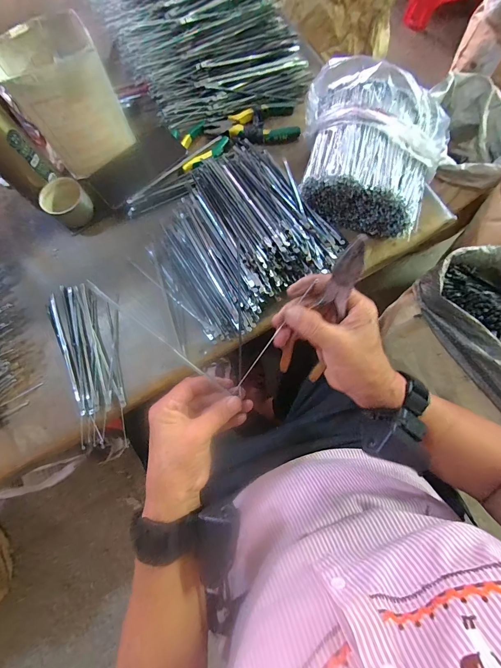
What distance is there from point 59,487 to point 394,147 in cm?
117.6

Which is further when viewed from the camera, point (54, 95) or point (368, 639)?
point (54, 95)

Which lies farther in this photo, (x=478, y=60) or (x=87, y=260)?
(x=478, y=60)

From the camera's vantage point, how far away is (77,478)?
0.95 metres

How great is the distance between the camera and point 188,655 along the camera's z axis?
27.4 centimetres

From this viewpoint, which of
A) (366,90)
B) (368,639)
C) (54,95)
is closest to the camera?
(368,639)

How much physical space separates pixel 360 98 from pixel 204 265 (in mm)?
315

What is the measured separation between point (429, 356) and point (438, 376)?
0.139 ft

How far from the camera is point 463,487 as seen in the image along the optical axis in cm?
31.9

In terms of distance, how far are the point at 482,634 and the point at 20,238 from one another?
67.9 centimetres

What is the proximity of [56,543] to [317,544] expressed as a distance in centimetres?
100.9

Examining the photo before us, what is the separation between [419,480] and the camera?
418mm

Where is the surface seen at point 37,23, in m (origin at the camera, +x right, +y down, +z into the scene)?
(-0.271, -0.394, 0.387)

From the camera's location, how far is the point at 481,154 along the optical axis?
892 mm

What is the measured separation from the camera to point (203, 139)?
0.52 meters

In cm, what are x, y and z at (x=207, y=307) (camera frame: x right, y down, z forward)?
(-6.3, -3.9, 44.5)

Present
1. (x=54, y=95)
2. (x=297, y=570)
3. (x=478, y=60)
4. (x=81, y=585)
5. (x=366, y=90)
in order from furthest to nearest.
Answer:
(x=478, y=60) > (x=81, y=585) > (x=366, y=90) > (x=54, y=95) > (x=297, y=570)

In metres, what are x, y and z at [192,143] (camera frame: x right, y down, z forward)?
(-0.099, -0.322, 0.518)

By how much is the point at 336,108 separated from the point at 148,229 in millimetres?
328

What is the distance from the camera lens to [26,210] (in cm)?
50.1

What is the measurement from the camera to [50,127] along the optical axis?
0.41 meters

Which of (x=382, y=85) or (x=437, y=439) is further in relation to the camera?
(x=382, y=85)

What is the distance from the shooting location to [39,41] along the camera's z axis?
1.314 feet
